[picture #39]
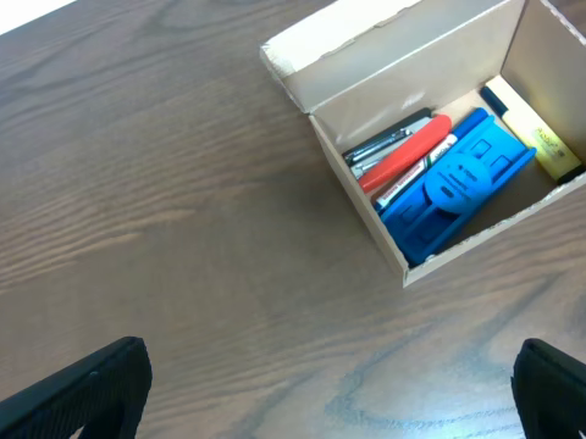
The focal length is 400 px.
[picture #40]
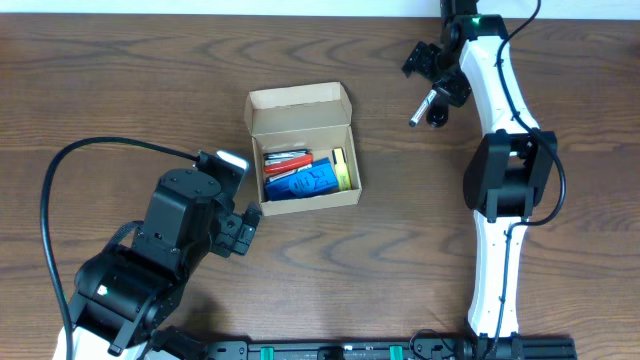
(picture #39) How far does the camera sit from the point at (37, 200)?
0.467 m

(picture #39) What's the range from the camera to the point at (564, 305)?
0.298 m

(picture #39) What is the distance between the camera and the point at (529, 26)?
0.291 m

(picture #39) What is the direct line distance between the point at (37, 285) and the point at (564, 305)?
0.502 m

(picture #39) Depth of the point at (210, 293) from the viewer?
0.381 m

